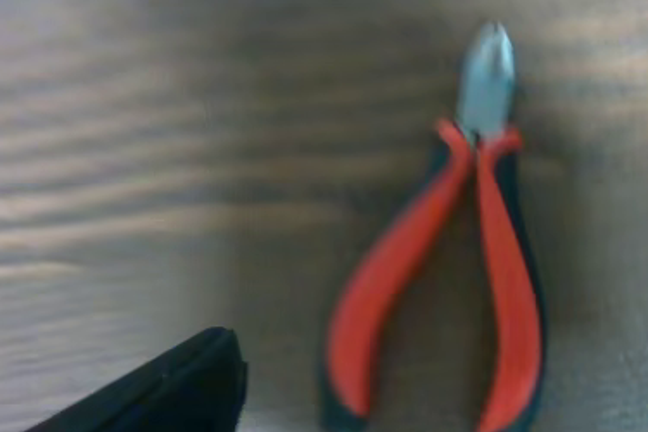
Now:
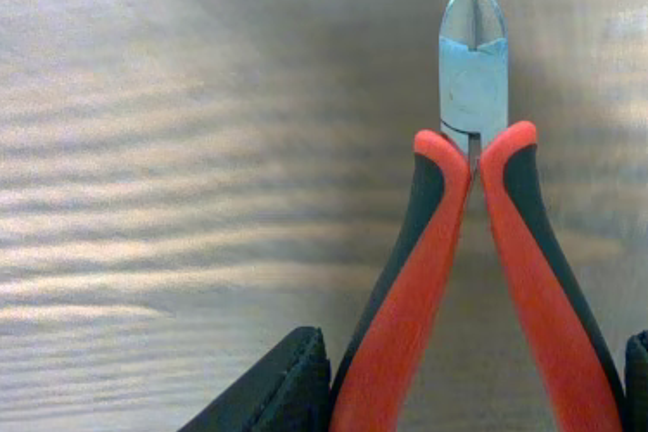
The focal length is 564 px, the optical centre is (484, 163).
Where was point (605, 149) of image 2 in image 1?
[545, 67]
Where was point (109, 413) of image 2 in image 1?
[30, 377]
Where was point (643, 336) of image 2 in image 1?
on the gripper
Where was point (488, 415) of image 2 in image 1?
[434, 344]
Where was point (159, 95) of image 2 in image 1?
[62, 39]
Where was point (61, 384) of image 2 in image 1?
out of view
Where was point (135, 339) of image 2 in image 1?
[54, 298]
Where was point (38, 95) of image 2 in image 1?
out of view
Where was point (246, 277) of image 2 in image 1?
[170, 223]
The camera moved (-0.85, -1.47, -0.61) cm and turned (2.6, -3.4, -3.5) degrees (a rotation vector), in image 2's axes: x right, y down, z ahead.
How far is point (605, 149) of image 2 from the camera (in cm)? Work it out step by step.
Same point in image 1: (545, 67)
Lens distortion: small
Corrected for the turn = (545, 67) rotated by (-2.6, 3.4, 3.5) degrees = (584, 97)
Parallax in y = 97 - 149 = -52 px
Pixels from centre = 97 - 163 = -66 px
Depth = (focal length * move down - pixels from centre * move ahead) / parallax = (564 * (-1.47) - (-66) * (-0.61)) / (-52) = (-829.08 - 40.26) / (-52) = -869.34 / (-52) = 16.7 cm
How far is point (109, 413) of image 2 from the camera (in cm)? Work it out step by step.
Same point in image 1: (30, 377)
Lens distortion: too large to triangulate
Depth by eye ~ 15.9 cm
